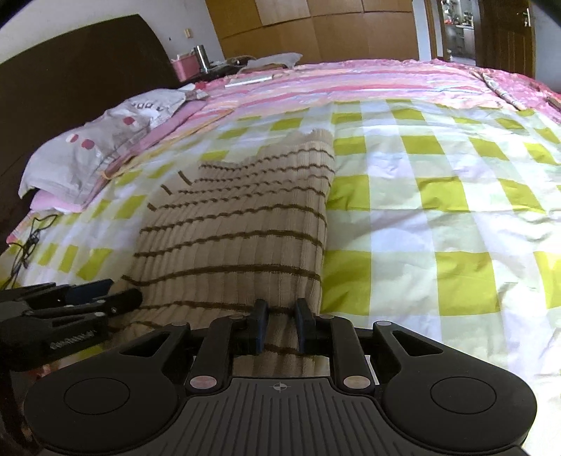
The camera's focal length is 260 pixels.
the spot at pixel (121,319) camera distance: 17.7 cm.
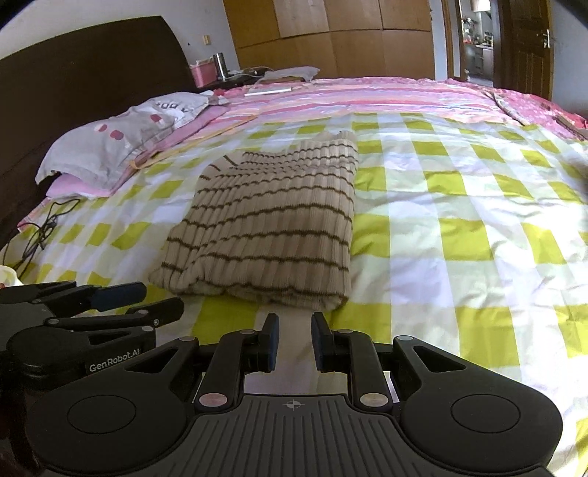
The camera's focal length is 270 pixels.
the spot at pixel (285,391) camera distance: 17.9 cm.
